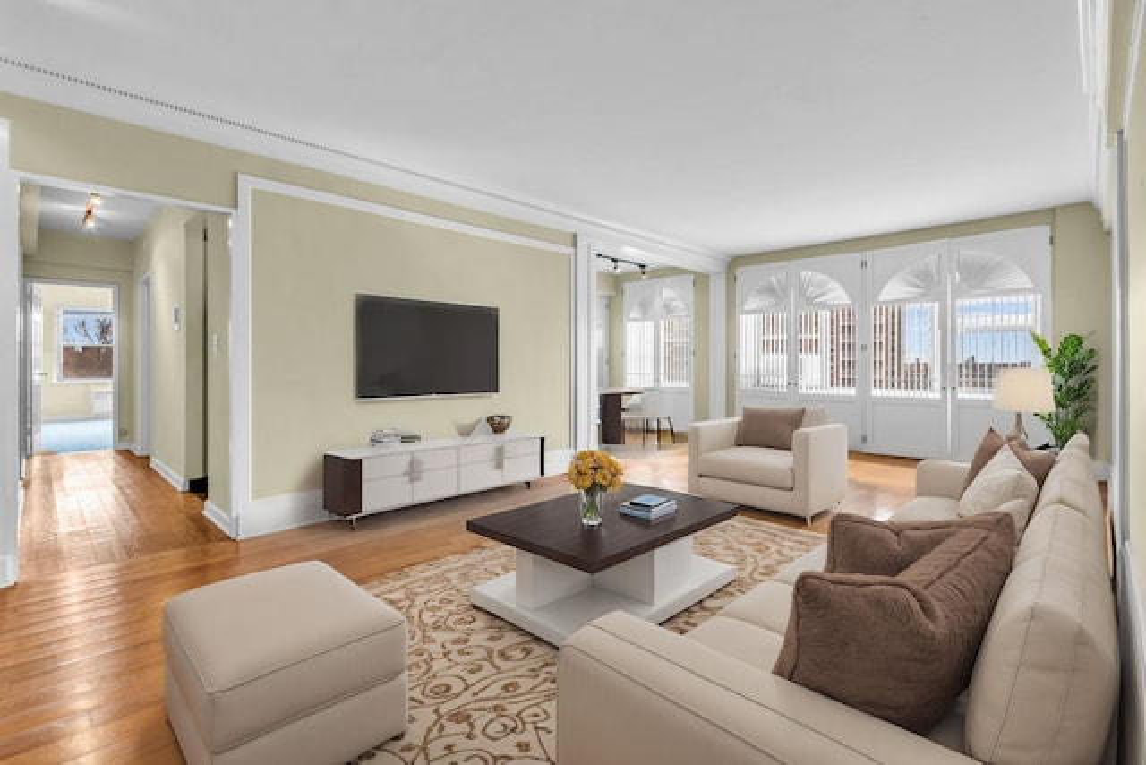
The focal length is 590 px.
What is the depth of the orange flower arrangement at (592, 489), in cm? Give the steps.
Endpoints: (594, 449), (594, 527)
Physical size ≈ 35.3 cm
Size in the image = 527 - 449 = 78 px
Depth = focal length * physical size / size in the image = 590 * 35.3 / 78 = 267.0 cm
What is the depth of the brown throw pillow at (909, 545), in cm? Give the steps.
Endpoints: (832, 516), (976, 525)
Physical size ≈ 34.5 cm
Size in the image = sqrt((976 - 832)^2 + (525 - 516)^2) = 144 px
Depth = focal length * physical size / size in the image = 590 * 34.5 / 144 = 141.4 cm
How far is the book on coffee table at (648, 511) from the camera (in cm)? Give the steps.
Endpoints: (619, 511), (677, 509)
Physical size ≈ 28.2 cm
Size in the image = sqrt((677 - 619)^2 + (511 - 509)^2) = 58 px
Depth = focal length * physical size / size in the image = 590 * 28.2 / 58 = 286.9 cm
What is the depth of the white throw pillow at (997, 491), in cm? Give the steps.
Endpoints: (1006, 444), (978, 514)
Physical size ≈ 25.5 cm
Size in the image = sqrt((1006 - 978)^2 + (514 - 444)^2) = 75 px
Depth = focal length * physical size / size in the image = 590 * 25.5 / 75 = 200.6 cm
